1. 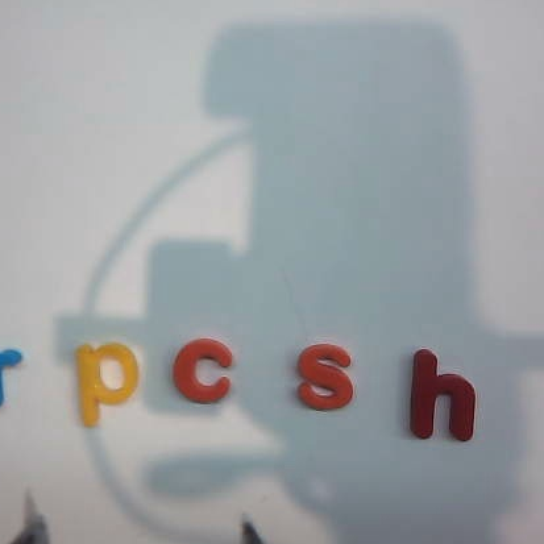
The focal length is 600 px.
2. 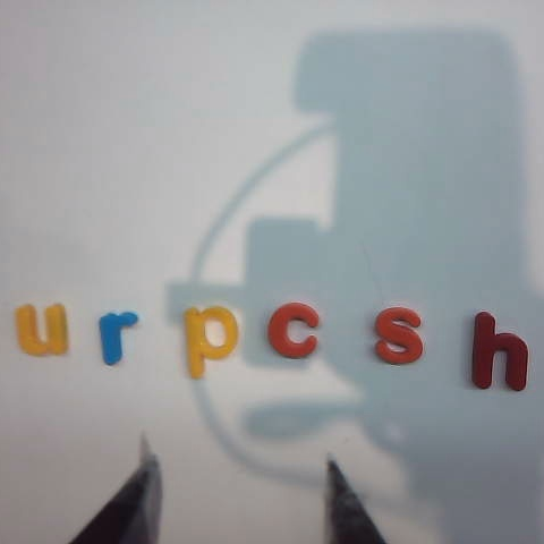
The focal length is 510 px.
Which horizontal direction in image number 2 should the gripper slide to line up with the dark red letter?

right

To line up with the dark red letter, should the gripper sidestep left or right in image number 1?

right

